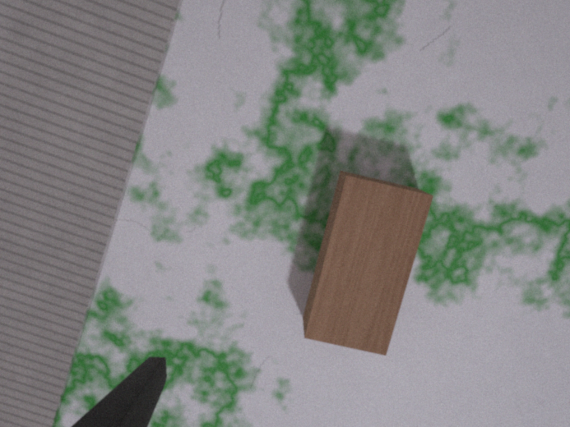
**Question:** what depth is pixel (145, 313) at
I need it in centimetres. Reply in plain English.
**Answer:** Roughly 21 cm.

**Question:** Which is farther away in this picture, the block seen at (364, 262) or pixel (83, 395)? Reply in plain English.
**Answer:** Pixel (83, 395), by depth.

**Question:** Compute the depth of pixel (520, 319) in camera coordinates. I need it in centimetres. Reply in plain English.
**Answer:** Somewhere near 21 cm.

